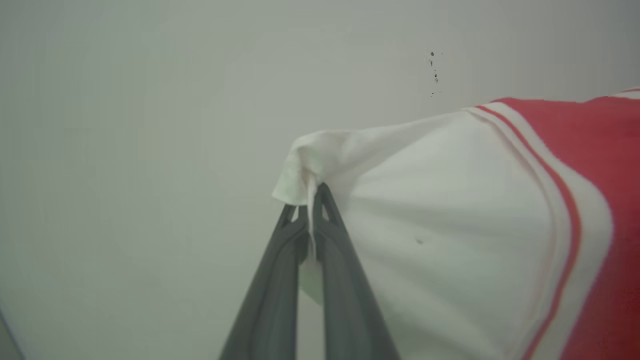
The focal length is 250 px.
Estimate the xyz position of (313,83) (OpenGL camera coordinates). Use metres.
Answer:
(-0.008, 0.148, -0.408)

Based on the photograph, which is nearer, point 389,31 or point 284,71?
point 389,31

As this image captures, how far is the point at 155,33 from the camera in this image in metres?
0.401

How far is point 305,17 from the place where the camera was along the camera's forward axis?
0.390 meters

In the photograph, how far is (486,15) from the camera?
27.9 centimetres

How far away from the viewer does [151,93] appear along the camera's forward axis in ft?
1.355

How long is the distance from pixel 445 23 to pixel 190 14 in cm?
39.0

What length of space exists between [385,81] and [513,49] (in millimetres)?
165

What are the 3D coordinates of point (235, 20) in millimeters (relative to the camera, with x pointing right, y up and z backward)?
(-136, 248, -397)

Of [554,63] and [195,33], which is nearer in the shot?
[554,63]

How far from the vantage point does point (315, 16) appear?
0.386 m

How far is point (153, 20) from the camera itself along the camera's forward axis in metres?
0.398

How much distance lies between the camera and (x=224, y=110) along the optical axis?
42.5 centimetres

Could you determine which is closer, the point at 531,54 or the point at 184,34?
the point at 531,54

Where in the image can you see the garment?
(450, 210)

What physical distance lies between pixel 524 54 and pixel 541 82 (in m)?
0.042

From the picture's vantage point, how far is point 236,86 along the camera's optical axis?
1.368ft

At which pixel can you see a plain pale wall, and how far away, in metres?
(150,100), 0.415 metres

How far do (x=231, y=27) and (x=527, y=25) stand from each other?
1.354 ft
